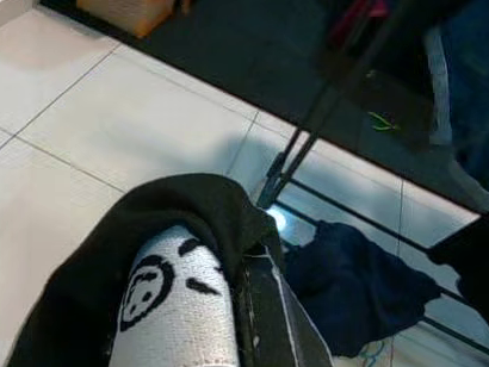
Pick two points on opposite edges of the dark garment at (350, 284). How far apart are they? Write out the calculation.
Real size ≈ 25.9 cm
Edges: (309, 243), (397, 331)
Size in pixels = √((397 − 309)² + (331 − 243)²) = 124 px
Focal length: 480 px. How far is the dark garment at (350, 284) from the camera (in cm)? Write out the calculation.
Distance from the camera = focal length × real size / size in pixels = 480 × 25.9 / 124 = 100.3 cm
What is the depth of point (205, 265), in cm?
8.0
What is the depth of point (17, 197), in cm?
103.9
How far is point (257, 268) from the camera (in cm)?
8.5
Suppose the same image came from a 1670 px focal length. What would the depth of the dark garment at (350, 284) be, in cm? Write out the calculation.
Distance from the camera = focal length × real size / size in pixels = 1670 × 25.9 / 124 = 348.8 cm
